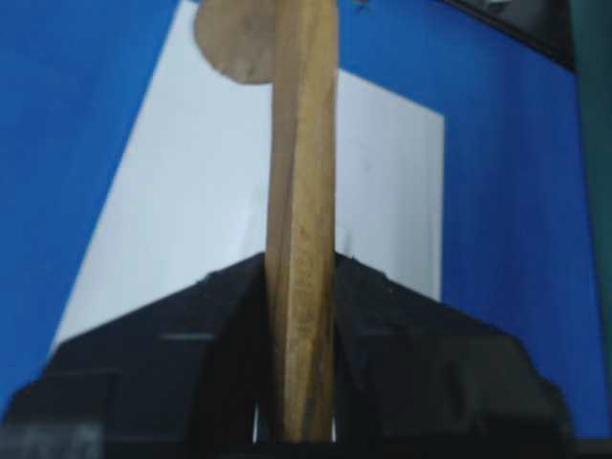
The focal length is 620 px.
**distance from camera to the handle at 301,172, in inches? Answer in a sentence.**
The estimated depth of the handle at 301,172 from the camera is 5.4 inches.

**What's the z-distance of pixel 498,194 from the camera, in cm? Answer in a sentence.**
Measured from the camera, pixel 498,194 is 47.8 centimeters away.

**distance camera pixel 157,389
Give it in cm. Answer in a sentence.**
Looking through the camera, pixel 157,389 is about 6.8 centimeters away.

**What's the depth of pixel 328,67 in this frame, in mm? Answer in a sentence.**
In camera coordinates, pixel 328,67 has a depth of 148 millimeters.

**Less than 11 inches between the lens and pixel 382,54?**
No.

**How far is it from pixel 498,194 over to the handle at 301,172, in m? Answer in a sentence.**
The segment joining pixel 498,194 and the handle at 301,172 has a length of 0.373 meters.

